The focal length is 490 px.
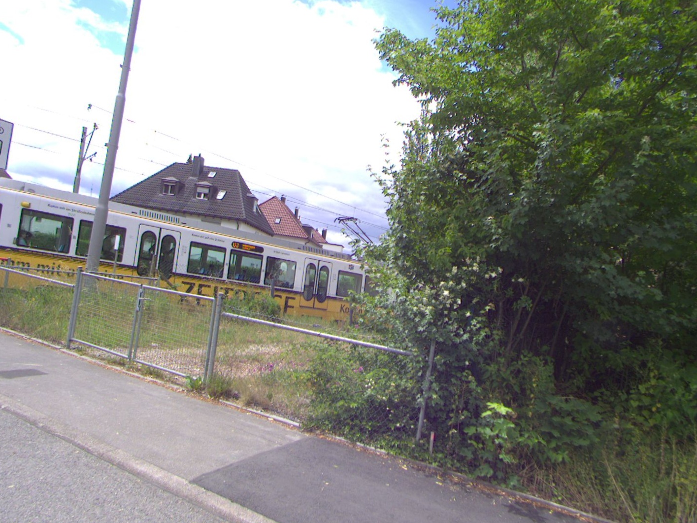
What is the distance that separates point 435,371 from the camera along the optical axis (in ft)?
14.4

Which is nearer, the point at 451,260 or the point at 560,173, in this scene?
the point at 560,173

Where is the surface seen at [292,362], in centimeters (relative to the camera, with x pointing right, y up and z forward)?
(-101, -174, 863)

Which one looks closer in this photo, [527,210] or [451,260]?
[527,210]

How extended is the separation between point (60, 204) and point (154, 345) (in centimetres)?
1009

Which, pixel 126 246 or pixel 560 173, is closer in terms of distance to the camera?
pixel 560 173

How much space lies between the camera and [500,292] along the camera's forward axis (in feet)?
14.9

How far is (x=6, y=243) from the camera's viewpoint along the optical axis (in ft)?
48.5

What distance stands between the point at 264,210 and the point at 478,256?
177 ft

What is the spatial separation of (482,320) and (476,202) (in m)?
1.35

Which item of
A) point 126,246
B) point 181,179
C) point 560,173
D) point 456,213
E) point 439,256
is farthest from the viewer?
point 181,179

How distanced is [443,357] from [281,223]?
52251mm

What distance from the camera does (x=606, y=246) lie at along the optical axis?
4595 millimetres

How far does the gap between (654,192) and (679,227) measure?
0.54 metres

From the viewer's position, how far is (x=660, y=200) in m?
5.14

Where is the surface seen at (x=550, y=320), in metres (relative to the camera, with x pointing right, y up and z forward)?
(2.21, -0.62, 5.38)

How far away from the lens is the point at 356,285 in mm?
23386

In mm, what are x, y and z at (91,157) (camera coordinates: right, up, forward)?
(-10766, 4185, 20172)

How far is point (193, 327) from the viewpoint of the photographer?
10832mm

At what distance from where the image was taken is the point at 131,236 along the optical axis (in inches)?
675

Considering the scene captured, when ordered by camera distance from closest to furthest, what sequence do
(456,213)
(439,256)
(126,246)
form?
(439,256), (456,213), (126,246)

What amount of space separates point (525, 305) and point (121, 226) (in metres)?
15.9

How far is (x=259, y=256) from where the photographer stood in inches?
798
